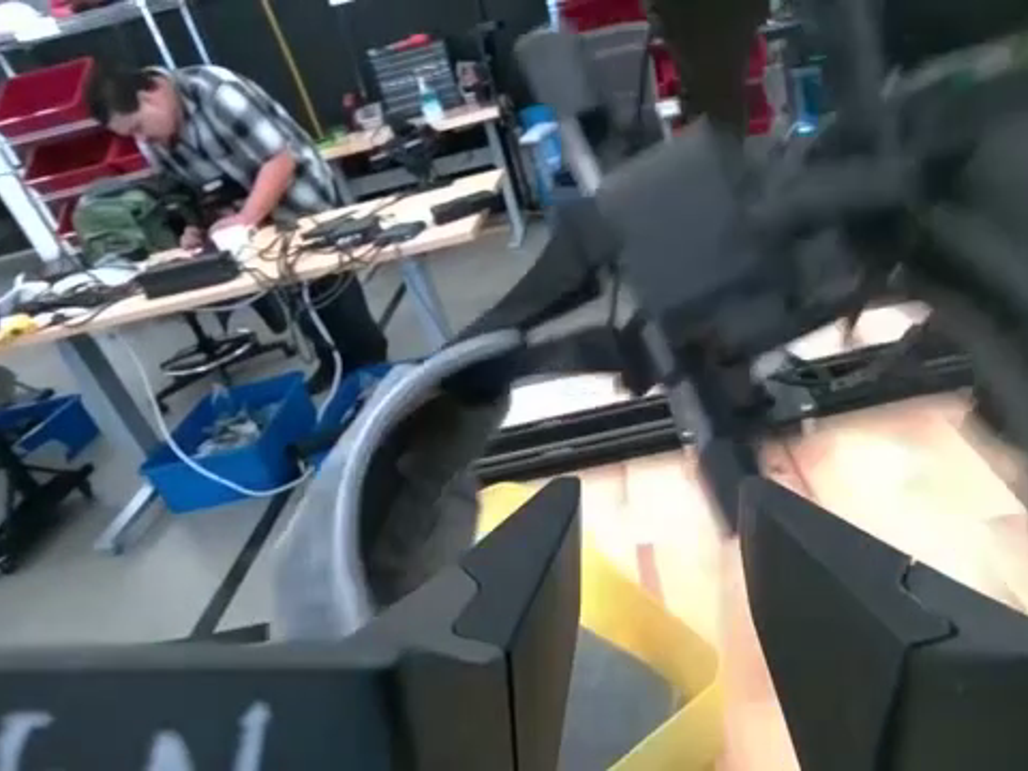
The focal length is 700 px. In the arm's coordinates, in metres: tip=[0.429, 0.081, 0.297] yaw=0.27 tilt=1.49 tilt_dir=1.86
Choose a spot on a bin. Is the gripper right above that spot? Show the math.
Bin: at (628, 630)
Where the gripper would land: below the picture
Gap right in the picture: about -0.059 m
Gap up in the picture: about 0.258 m
Picture right, in the arm's axes = (cos(yaw), sin(yaw)) = (cos(0.27), sin(0.27)) = (0.964, 0.267)
Picture up, in the arm's axes = (-sin(yaw), cos(yaw)) = (-0.267, 0.964)
Move = gap right * picture right + gap up * picture up = -0.059 * (0.964, 0.267) + 0.258 * (-0.267, 0.964) = (-0.126, 0.233) m
Goal = tip + move = (0.429, 0.081) + (-0.126, 0.233) = (0.303, 0.314) m
Length of the move = sqrt((-0.126)^2 + 0.233^2) = 0.265 m
Lined up (within 0.02 m)? 0.265 >= 0.02, so no
